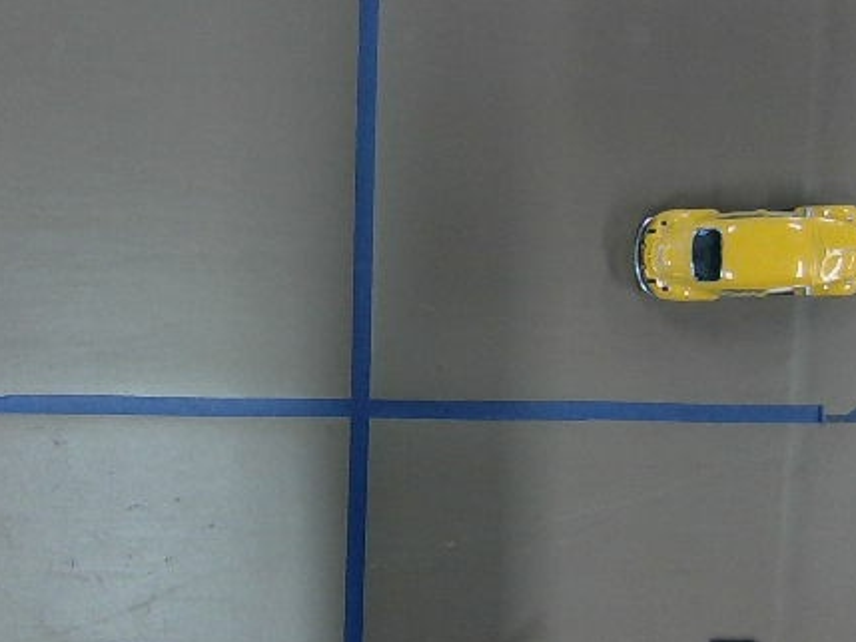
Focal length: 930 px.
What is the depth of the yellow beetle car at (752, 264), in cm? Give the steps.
Actual size ≈ 4.3 cm
Opposite edges: (751, 211), (753, 297)
Size in pixels = sqrt((753 - 751)^2 + (297 - 211)^2) = 86 px
Distance = focal length * actual size / size in pixels = 930 * 4.3 / 86 = 46.5 cm
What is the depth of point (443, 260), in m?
0.492
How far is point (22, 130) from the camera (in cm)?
47.4
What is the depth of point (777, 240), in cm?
46.2
